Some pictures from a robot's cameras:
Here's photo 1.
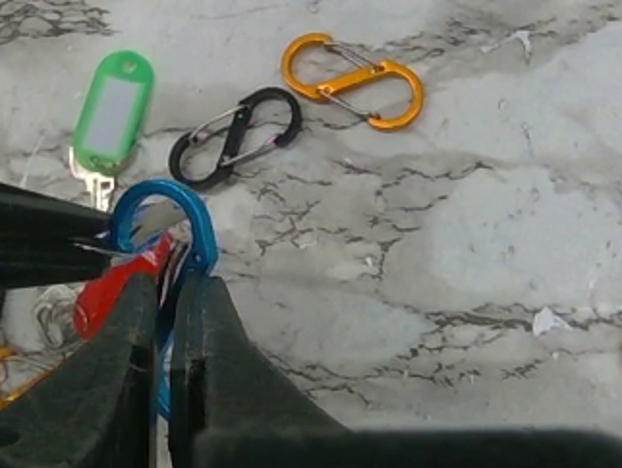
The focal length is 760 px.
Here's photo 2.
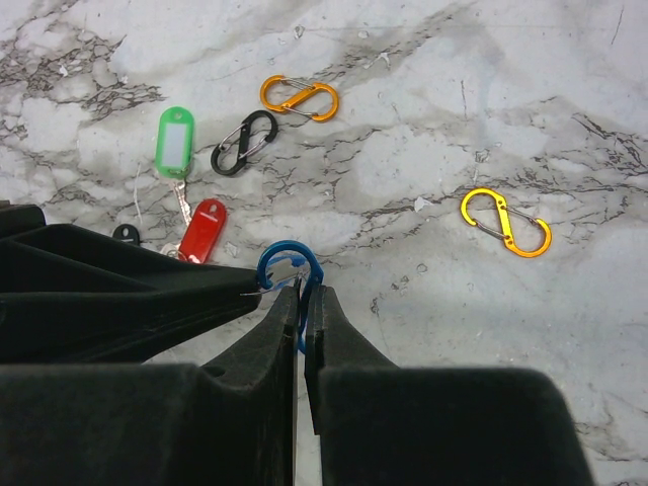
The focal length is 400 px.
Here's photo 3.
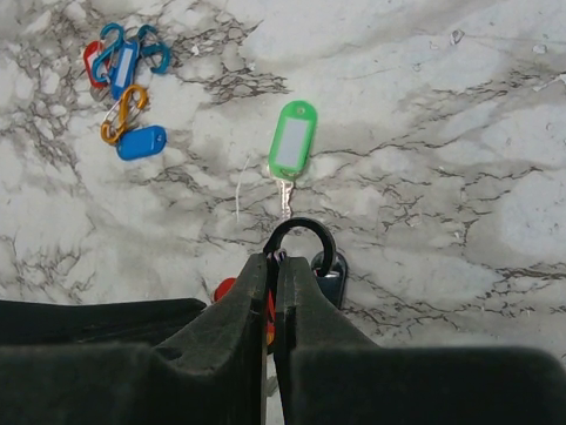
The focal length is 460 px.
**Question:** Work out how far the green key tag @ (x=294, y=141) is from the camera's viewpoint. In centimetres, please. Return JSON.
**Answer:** {"value_cm": 27.6}

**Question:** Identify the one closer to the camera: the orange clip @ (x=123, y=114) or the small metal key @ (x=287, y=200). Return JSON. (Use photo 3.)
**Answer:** {"value": "small metal key"}

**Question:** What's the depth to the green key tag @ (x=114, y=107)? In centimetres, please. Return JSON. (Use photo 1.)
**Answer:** {"value_cm": 27.8}

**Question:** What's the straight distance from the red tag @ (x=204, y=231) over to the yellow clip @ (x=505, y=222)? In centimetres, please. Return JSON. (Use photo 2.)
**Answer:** {"value_cm": 18.4}

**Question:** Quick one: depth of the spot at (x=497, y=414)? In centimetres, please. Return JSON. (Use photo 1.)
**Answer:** {"value_cm": 24.2}

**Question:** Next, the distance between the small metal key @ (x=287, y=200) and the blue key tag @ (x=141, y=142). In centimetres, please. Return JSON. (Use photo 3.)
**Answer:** {"value_cm": 13.6}

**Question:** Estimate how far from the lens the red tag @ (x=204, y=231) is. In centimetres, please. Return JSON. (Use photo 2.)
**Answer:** {"value_cm": 26.1}

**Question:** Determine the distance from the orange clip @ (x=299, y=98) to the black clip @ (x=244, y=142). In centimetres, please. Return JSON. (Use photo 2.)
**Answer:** {"value_cm": 4.4}

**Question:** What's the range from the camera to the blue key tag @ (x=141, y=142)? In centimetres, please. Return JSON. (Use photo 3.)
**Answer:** {"value_cm": 34.8}

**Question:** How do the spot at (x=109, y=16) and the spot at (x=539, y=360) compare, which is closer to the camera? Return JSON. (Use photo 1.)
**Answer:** {"value": "spot at (x=539, y=360)"}

